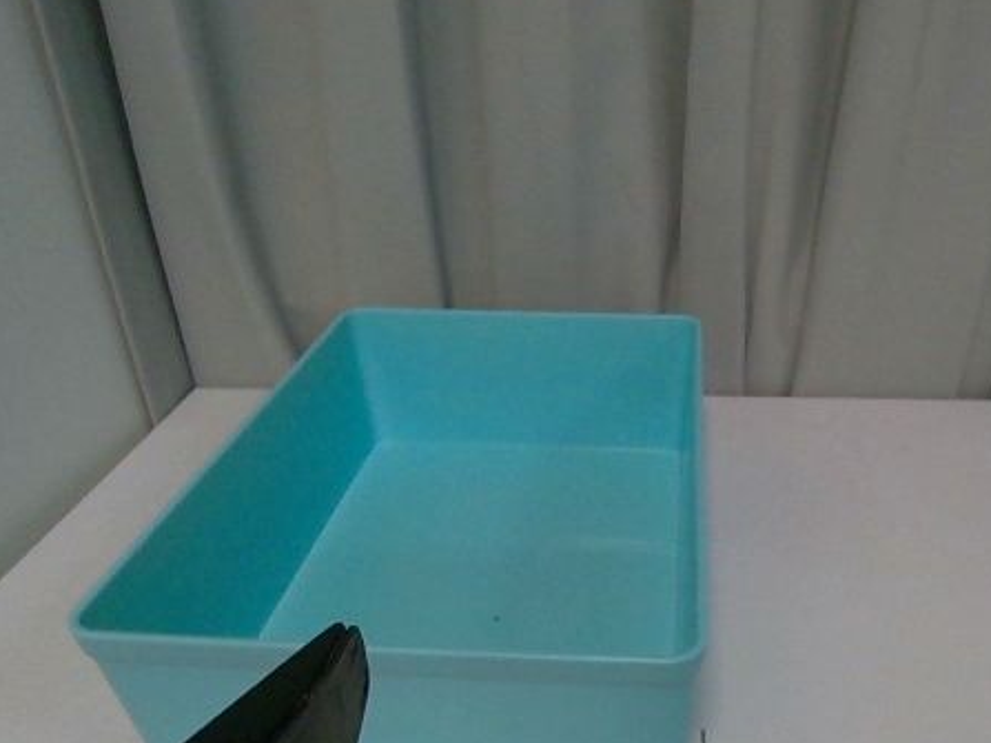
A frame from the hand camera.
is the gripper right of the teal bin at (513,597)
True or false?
True.
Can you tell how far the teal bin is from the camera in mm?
482 mm.
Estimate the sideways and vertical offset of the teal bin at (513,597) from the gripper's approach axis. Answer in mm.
71 mm to the left, 243 mm down.
